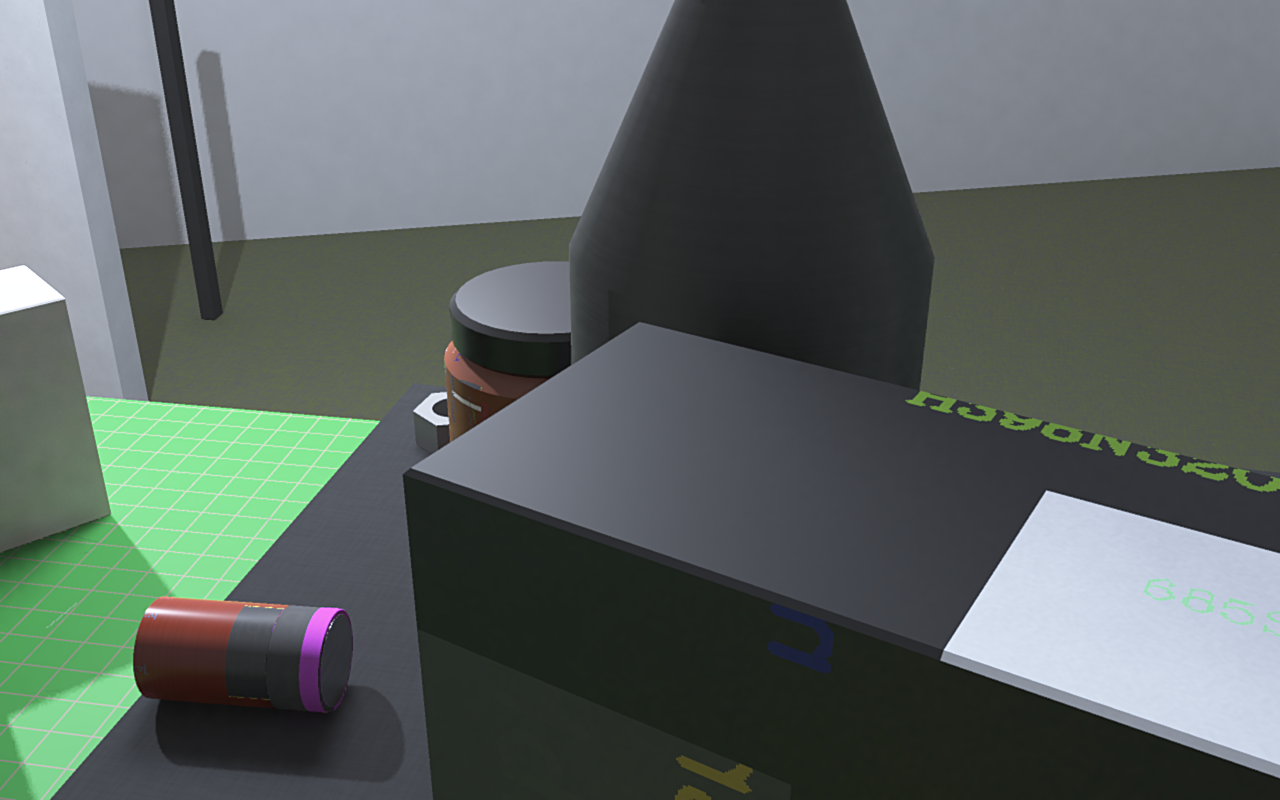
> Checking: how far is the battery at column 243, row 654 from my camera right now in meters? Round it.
0.40 meters
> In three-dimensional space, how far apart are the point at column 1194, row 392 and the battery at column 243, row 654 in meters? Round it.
2.65 meters
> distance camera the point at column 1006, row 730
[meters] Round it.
0.13 meters
